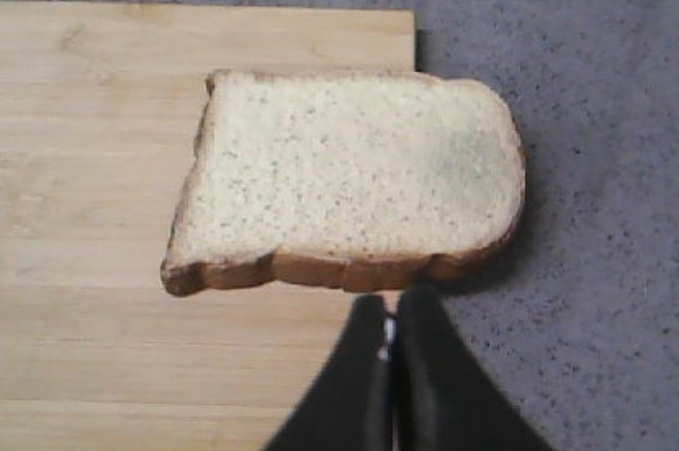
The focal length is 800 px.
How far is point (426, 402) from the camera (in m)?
0.083
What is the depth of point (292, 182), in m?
0.323
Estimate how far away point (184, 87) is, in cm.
38.5
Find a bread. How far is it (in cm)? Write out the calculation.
Location: (357, 182)
Endpoints: (185, 183), (522, 183)
Span in pixels = 522 - 185 = 337 px
Actual span ~ 13.5 cm
Depth = focal length * actual span / span in pixels = 800 * 13.5 / 337 = 32.0 cm
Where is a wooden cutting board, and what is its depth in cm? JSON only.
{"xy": [35, 125], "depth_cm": 36.8}
